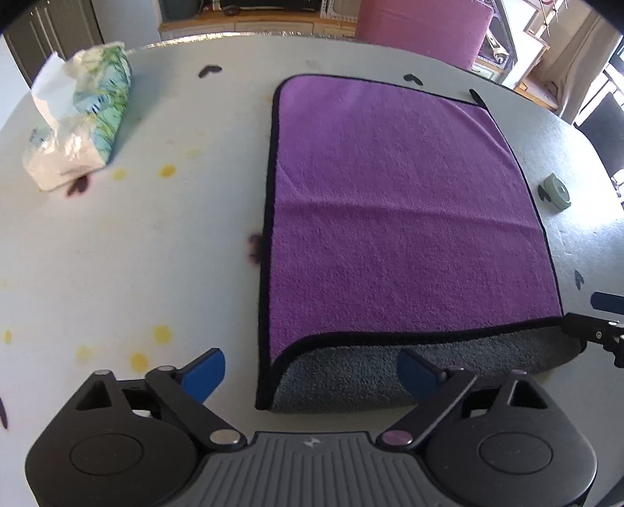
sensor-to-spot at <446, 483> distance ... 0.043 meters.
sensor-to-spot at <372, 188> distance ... 0.223 meters.
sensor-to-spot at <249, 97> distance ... 0.250 meters.
